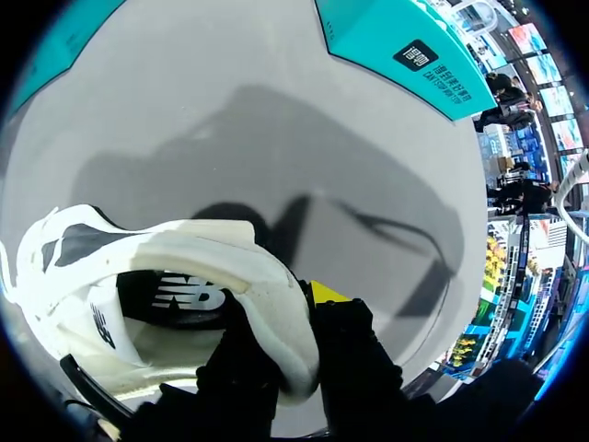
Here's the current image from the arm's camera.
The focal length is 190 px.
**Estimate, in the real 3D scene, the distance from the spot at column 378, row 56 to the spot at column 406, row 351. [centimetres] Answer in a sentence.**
My estimate is 46.9 centimetres.

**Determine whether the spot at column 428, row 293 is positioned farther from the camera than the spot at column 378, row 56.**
yes

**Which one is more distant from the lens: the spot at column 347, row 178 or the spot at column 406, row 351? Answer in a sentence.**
My answer is the spot at column 406, row 351.

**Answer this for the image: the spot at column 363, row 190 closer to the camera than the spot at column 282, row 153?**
no

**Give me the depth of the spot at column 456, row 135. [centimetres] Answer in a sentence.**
That's 33.0 centimetres.

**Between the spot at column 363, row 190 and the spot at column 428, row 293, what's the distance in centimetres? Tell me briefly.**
Close to 22.3 centimetres.

